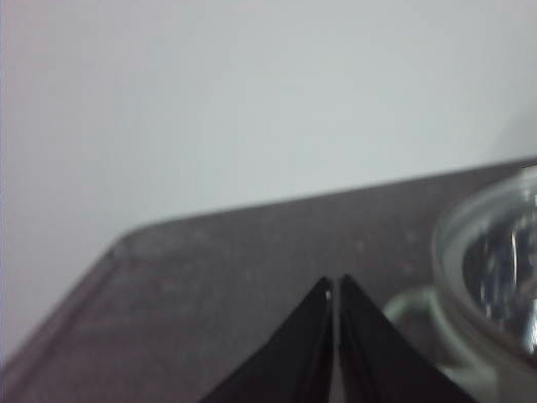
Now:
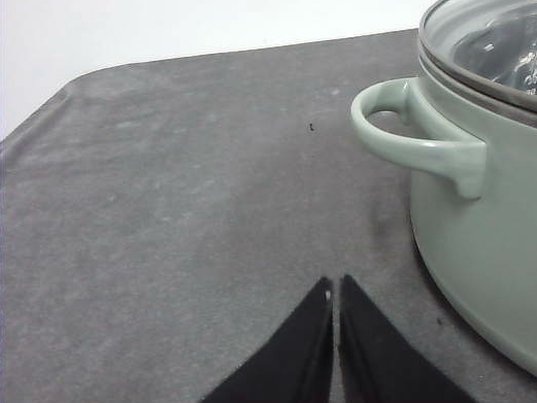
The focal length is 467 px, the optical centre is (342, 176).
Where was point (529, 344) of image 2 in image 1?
out of view
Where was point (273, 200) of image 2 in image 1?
hidden
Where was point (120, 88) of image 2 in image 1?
[163, 244]
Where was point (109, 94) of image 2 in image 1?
[154, 251]
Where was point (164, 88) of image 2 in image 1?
[204, 244]
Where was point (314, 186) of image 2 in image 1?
hidden
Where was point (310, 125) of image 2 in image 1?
hidden
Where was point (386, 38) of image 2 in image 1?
[403, 186]
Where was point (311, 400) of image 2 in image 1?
on the gripper
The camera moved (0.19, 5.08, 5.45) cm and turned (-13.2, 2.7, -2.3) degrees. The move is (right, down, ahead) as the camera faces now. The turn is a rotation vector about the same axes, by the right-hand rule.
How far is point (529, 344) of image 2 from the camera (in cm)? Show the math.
Match in image 1: out of view, so can't triangulate
Depth by eye ≈ 19.7 cm
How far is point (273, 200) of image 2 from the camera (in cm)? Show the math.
Match in image 1: hidden, so can't triangulate
Depth by eye ≈ 37.9 cm
